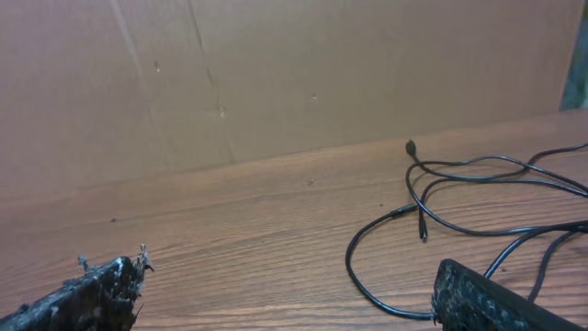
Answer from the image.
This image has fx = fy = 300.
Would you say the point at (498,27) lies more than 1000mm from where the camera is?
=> no
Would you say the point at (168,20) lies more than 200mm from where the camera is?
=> yes
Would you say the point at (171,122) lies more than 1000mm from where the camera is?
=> no
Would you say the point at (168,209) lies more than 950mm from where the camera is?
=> no
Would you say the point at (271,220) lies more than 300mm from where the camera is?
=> yes
